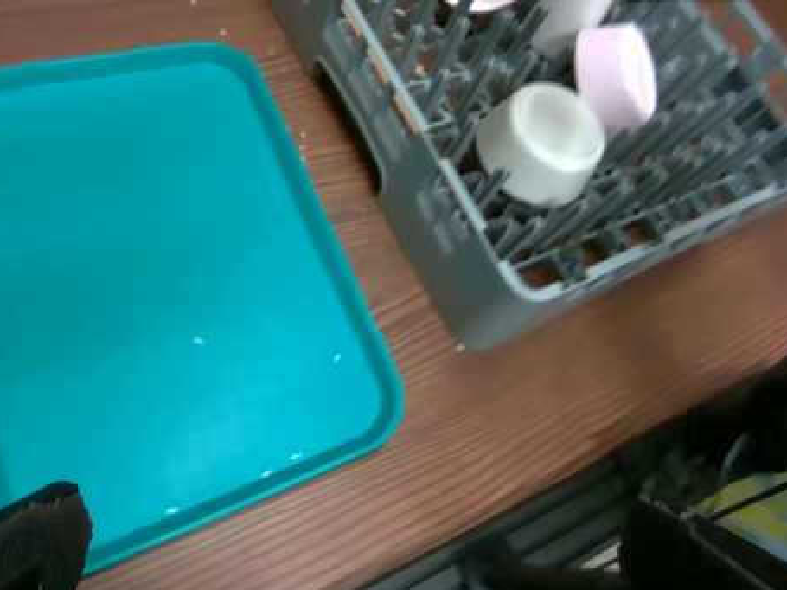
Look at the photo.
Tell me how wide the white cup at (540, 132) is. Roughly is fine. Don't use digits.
four inches
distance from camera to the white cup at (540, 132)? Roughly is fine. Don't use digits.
nineteen inches
